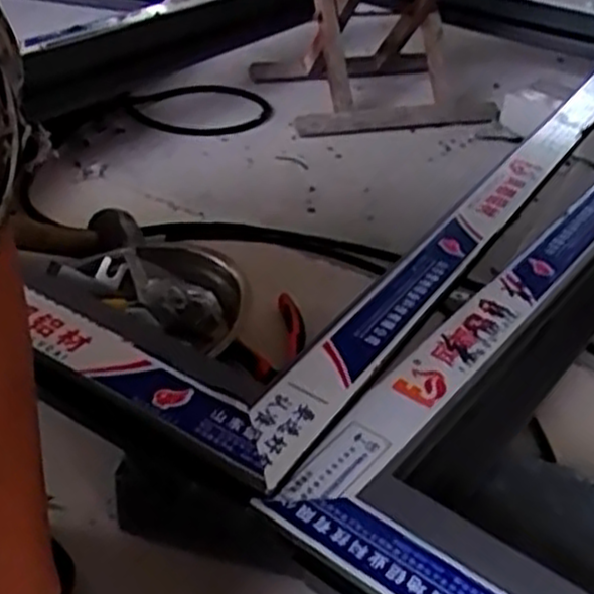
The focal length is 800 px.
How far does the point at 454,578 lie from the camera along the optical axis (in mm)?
371

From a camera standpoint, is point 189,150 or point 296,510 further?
point 189,150

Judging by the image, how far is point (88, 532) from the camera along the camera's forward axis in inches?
21.20

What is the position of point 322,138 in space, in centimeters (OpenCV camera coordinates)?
(3.6, -22.1, 110.7)

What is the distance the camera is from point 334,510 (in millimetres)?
396

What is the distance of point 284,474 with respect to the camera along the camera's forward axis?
39.9cm

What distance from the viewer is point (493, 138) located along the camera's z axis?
1.12m

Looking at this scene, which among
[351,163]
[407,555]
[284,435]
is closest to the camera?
[407,555]

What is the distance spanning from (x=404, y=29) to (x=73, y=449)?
0.89 meters

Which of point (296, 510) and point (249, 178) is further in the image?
point (249, 178)

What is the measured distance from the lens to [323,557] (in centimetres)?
37.4

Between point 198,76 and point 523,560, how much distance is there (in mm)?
997

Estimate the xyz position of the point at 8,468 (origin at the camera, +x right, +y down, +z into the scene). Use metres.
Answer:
(-0.143, 0.085, 0.390)

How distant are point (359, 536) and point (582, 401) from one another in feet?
1.29

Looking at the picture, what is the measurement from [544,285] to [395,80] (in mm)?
739

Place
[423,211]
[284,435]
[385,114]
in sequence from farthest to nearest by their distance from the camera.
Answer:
[385,114], [423,211], [284,435]

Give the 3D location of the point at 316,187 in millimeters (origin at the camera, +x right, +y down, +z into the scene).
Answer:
(24, -135, 984)

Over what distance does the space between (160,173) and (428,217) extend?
33.2 centimetres

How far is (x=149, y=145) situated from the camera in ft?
3.39

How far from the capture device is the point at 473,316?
546 millimetres

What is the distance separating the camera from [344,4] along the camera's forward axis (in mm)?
1100

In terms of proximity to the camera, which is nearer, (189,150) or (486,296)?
(486,296)

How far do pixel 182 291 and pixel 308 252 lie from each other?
8.42 inches
